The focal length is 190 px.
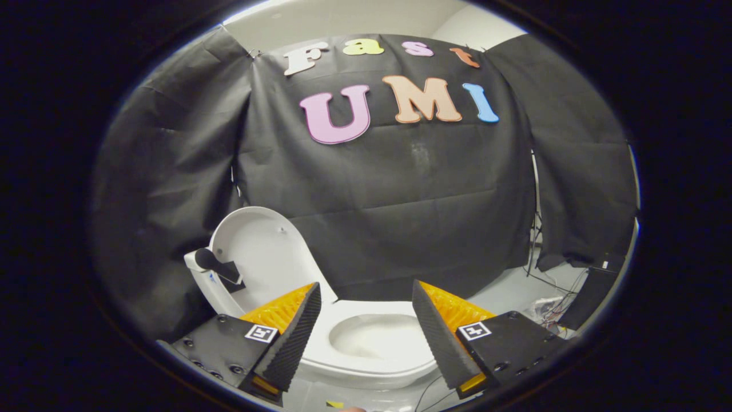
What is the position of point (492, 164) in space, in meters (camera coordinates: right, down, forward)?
(0.567, -0.262, 0.714)

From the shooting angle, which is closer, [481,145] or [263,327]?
[263,327]

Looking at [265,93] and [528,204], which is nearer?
[265,93]

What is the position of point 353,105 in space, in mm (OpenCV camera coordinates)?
(-71, -512, 653)

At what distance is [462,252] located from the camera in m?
0.77

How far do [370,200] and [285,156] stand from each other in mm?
422

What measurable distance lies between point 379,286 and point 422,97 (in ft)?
3.22

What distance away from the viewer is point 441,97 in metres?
0.65

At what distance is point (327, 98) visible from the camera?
0.65 meters

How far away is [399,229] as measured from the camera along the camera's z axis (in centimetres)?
73.9

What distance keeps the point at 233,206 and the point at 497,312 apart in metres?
1.30

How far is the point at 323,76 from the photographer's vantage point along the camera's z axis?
62.9cm

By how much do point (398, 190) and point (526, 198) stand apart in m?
0.76

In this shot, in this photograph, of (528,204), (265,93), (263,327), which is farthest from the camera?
(528,204)

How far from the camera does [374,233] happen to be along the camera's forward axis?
0.74 meters

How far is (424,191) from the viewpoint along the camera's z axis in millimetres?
720

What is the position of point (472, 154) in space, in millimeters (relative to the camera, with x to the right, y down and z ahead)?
(453, -299, 705)

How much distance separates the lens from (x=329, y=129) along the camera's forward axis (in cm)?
68.1

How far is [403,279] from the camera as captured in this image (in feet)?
2.55

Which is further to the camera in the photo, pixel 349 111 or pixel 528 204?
pixel 528 204

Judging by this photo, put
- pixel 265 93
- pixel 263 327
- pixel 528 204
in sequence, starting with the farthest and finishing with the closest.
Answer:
pixel 528 204 > pixel 265 93 > pixel 263 327

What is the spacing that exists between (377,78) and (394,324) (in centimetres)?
105.6

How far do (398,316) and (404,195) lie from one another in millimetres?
498
